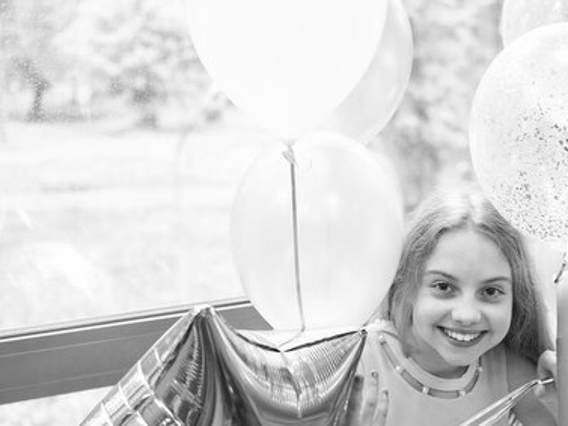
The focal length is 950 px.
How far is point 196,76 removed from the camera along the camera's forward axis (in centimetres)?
157

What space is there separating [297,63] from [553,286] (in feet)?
1.60

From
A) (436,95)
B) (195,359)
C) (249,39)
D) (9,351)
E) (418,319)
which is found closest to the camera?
(195,359)

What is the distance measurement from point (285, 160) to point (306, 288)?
14 cm

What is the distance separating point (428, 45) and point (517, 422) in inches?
29.5

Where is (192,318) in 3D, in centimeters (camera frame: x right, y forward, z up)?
(-7, 78, -9)

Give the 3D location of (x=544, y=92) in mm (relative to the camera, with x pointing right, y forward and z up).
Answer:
(265, 964, 123)

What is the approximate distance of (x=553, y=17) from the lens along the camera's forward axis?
1.21m

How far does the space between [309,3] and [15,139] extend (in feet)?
2.26

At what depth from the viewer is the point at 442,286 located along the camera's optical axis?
115cm

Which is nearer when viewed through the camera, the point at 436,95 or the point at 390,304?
the point at 390,304

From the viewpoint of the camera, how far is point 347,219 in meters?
1.03

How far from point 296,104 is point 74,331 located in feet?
2.18

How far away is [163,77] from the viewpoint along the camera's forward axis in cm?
154

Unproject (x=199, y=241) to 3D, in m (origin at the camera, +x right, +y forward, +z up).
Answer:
(-0.14, 1.61, -0.05)

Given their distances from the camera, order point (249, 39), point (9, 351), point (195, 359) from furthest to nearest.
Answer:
point (9, 351), point (249, 39), point (195, 359)

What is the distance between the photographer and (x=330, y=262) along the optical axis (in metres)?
1.03

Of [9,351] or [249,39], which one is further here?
[9,351]

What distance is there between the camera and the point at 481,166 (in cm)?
102

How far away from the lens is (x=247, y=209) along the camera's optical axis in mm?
1054

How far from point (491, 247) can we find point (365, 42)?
321mm

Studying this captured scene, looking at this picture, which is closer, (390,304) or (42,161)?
(390,304)

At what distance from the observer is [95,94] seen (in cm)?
149
